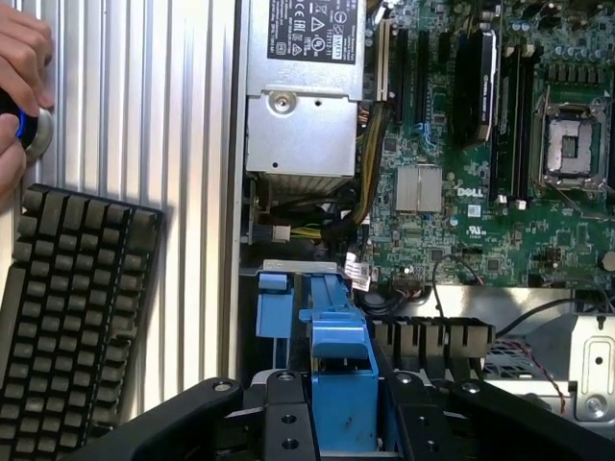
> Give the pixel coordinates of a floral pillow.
There isn't a floral pillow in this view.
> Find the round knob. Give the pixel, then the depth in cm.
[36, 134], 35.2 centimeters
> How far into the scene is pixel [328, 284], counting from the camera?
around 20.4 centimeters
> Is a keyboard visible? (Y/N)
Y
